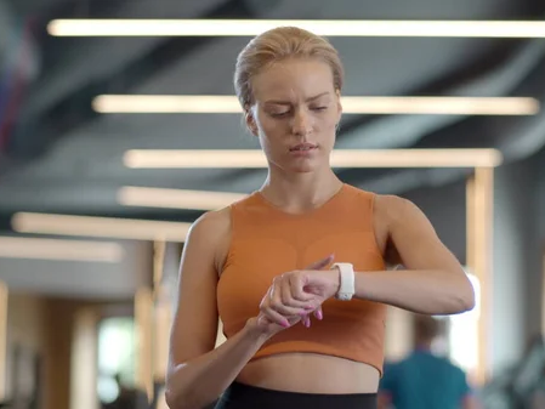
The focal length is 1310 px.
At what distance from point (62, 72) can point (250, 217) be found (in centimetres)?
692

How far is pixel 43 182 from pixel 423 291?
10749 mm

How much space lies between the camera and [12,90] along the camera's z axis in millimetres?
8804

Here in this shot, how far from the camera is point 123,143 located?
33.0 ft

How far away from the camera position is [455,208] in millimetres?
11352

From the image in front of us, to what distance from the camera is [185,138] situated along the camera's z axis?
32.2 feet

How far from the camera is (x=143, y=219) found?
1429 cm

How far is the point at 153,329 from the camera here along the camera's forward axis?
15306 millimetres

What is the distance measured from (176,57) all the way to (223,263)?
6.36m

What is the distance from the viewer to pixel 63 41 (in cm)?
740

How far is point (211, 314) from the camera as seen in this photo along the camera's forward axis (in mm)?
1468

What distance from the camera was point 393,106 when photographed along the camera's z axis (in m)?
8.77

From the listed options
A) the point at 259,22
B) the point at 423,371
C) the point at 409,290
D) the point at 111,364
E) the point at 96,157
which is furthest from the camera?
the point at 111,364

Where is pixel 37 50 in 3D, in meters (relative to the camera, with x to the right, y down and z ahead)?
(-1.36, -0.89, 7.62)

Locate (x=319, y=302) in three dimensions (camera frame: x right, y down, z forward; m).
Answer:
(0.05, 0.10, 1.28)

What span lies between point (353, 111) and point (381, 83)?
429 millimetres

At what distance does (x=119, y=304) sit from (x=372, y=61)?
28.9ft

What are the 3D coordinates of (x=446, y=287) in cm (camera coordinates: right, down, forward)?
(18, 9, 136)

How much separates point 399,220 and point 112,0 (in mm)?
5046

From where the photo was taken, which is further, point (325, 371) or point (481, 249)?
point (481, 249)

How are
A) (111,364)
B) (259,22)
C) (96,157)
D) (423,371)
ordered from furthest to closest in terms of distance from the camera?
1. (111,364)
2. (96,157)
3. (259,22)
4. (423,371)

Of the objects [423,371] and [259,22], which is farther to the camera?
[259,22]

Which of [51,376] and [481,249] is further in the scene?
[51,376]
